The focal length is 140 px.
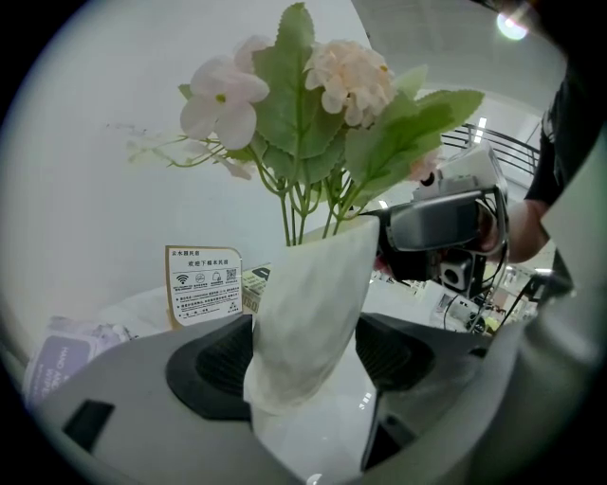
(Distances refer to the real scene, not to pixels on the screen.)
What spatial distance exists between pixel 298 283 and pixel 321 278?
0.011 metres

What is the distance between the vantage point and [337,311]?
0.065 metres

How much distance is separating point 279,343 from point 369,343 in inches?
1.96

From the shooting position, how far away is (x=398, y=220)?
0.070 meters

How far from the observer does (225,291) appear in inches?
8.18

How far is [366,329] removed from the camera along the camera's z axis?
7.0 cm

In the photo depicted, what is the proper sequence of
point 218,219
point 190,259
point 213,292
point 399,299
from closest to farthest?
point 190,259, point 213,292, point 218,219, point 399,299

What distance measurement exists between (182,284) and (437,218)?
0.267 meters

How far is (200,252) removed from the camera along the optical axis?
17.6cm

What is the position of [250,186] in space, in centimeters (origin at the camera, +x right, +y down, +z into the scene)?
(-14.1, -14.6, 33.7)

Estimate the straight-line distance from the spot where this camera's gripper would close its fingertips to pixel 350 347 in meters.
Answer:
0.193

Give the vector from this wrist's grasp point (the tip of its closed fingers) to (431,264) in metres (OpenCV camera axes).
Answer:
(0.134, -0.029, 0.021)

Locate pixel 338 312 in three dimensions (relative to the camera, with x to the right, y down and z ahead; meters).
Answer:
(0.016, 0.034, 0.065)

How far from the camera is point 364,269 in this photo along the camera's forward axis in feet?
0.221

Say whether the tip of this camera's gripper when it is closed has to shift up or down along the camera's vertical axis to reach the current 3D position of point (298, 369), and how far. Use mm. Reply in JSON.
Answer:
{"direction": "down", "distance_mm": 21}

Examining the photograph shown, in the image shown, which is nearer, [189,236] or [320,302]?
[320,302]

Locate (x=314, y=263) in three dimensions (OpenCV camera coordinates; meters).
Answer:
(0.004, 0.010, 0.065)

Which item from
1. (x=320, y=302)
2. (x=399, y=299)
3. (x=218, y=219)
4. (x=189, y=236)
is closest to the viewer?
(x=320, y=302)

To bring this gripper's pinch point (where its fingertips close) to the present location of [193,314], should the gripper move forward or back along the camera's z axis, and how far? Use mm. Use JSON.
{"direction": "forward", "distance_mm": 50}

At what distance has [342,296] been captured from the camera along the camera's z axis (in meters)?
0.065

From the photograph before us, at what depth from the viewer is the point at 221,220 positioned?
0.311 meters

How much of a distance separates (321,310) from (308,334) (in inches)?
0.63

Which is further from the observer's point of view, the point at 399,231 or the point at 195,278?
the point at 195,278

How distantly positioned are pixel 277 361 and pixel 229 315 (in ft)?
0.633

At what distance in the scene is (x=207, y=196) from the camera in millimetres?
268

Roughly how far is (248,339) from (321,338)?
43 mm

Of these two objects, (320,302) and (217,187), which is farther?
(217,187)
